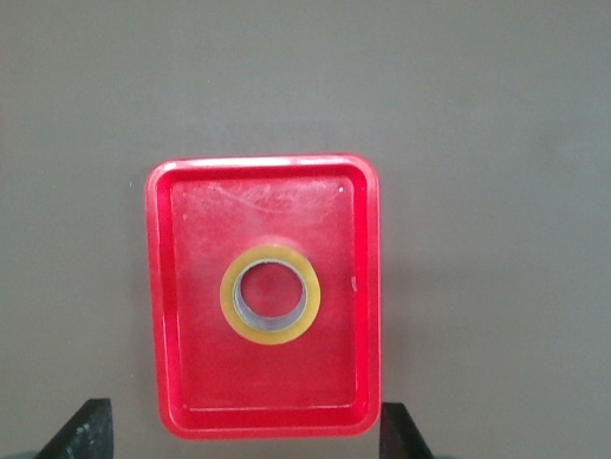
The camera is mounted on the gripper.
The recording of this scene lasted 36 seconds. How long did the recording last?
36 seconds

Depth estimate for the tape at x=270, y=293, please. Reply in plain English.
That's 56 cm.

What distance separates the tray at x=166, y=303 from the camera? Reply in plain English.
The depth is 53 cm.

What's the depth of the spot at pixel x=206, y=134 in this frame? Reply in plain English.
Around 54 cm.

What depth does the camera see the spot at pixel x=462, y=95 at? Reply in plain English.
The camera is 55 cm from the spot at pixel x=462, y=95.

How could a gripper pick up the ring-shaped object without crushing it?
Grip it gently across its outer sides, or pinch one wall of the ring.

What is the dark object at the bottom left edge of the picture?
A gripper finger

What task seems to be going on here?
A robot gripper seems to be picking up an item or putting it down.

